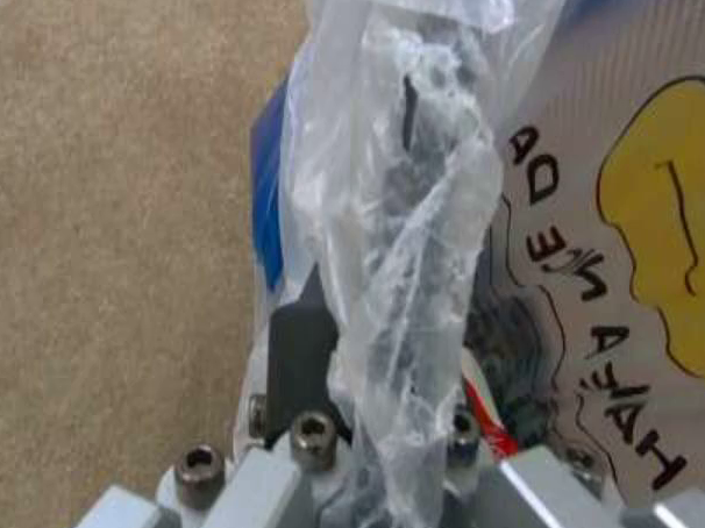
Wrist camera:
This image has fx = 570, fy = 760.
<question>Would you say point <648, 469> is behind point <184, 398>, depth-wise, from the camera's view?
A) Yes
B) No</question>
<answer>B</answer>
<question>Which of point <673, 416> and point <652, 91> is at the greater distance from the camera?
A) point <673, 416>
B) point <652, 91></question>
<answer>A</answer>
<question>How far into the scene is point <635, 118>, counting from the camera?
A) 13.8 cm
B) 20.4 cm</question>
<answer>B</answer>
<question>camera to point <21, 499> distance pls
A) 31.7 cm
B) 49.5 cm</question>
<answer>A</answer>
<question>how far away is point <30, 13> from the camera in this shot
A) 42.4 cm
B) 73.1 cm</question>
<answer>A</answer>
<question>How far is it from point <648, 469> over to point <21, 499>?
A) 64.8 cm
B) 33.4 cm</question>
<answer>B</answer>
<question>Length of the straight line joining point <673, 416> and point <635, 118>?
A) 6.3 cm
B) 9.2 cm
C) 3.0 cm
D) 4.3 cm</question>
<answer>B</answer>
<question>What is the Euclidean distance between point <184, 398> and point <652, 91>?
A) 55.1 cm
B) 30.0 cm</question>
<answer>B</answer>
